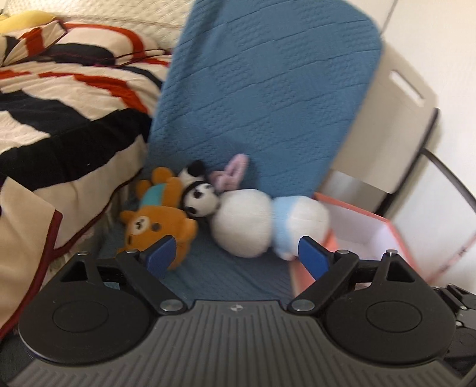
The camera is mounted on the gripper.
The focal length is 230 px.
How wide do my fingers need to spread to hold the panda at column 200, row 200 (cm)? 5.7
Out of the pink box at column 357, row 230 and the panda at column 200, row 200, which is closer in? panda
